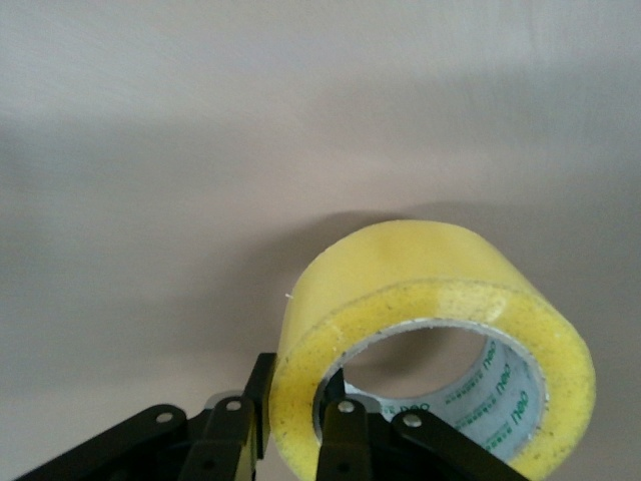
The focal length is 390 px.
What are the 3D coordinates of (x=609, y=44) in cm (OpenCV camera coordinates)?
(12.3, -8.6, 16.6)

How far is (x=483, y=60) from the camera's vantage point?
167 mm

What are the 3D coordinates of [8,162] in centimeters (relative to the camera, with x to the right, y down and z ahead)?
(-14.4, -3.7, 17.6)

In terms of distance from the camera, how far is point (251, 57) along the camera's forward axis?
0.16 m

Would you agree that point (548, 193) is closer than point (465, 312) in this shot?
No

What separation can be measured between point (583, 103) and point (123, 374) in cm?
27.5

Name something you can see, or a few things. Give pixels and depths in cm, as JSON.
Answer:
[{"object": "tape", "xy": [432, 340], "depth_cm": 22.0}]

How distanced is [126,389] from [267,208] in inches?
5.52

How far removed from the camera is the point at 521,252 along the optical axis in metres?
0.20

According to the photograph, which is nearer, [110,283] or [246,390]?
[246,390]

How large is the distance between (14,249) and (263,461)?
191 mm

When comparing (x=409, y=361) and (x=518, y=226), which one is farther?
(x=409, y=361)

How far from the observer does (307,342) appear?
4.67 inches

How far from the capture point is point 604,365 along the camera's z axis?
23.1 cm

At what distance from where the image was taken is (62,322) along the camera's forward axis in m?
0.21

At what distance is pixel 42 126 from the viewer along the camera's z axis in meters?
0.17

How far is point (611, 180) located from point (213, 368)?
9.09 inches

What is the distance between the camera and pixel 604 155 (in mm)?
184
